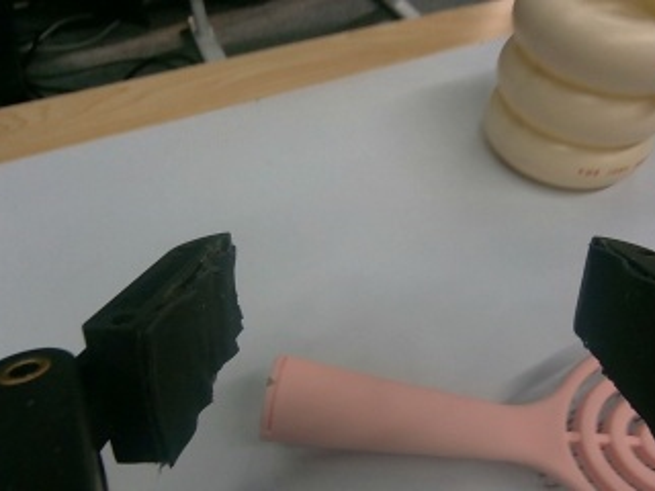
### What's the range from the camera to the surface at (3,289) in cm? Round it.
Roughly 23cm.

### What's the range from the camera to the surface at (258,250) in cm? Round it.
Roughly 24cm.

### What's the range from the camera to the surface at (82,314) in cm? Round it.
Roughly 22cm.

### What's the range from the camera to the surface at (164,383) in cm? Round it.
Roughly 7cm.

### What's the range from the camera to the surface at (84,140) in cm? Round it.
Roughly 33cm.

